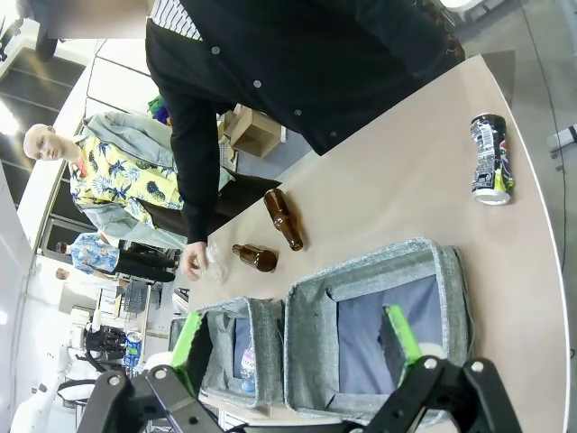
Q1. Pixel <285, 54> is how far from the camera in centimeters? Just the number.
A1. 50.3

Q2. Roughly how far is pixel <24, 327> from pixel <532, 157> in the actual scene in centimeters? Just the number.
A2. 681.9

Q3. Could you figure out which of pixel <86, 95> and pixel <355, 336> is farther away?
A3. pixel <86, 95>

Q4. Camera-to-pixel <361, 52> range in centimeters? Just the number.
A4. 51.6

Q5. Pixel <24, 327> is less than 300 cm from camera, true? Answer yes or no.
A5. No

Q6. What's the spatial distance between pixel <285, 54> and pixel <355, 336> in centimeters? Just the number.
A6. 48.6

